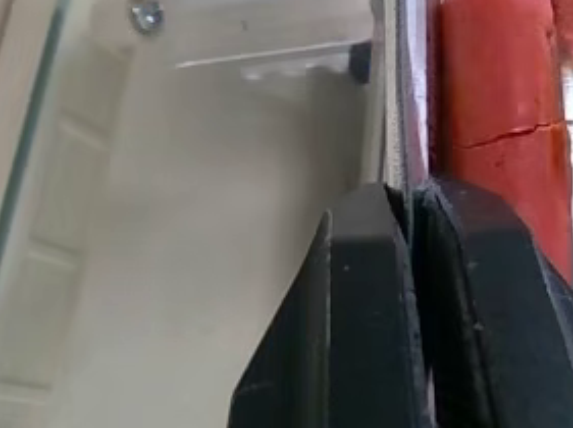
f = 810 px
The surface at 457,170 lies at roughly 0.105m from the camera.
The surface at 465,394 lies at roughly 0.064m from the camera.
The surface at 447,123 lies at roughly 0.106m from the camera.
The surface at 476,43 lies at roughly 0.103m from the camera.
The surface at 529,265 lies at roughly 0.070m from the camera.
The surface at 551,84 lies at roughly 0.104m from the camera.
